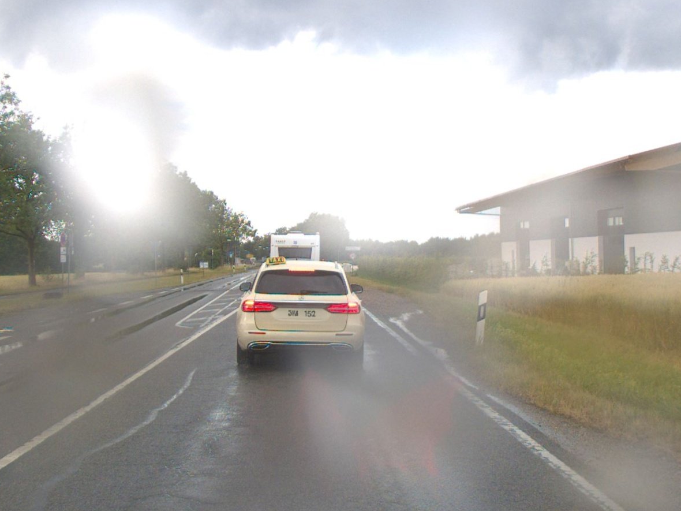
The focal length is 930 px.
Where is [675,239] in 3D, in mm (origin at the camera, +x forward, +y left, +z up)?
(60183, -21381, 964)

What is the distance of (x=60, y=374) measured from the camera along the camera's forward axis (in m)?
12.6

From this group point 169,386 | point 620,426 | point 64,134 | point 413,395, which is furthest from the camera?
point 64,134

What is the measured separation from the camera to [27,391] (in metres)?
10.8

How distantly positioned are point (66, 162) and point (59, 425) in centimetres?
5915

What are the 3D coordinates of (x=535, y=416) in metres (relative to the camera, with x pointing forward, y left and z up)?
(9.12, -1.89, -1.49)

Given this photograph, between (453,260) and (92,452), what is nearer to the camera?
(92,452)

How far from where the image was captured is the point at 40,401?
10.0 m

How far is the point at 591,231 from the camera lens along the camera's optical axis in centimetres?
7718

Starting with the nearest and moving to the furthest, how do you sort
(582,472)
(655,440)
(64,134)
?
(582,472), (655,440), (64,134)

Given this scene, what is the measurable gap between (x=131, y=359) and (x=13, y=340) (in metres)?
5.94

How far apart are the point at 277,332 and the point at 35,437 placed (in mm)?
4900

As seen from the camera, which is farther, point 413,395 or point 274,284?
point 274,284

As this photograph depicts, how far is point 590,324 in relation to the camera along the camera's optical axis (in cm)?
2281

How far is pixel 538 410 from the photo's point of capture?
9.49m

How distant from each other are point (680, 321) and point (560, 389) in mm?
8654

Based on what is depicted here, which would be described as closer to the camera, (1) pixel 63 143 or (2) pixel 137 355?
(2) pixel 137 355

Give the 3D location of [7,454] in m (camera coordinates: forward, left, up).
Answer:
(7.18, 2.60, -1.48)

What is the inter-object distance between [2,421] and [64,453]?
1.81m

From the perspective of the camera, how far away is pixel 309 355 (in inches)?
490

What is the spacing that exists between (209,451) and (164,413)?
6.22ft

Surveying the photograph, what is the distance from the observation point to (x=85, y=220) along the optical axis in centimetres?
7332

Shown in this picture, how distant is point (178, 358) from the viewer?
1406 cm
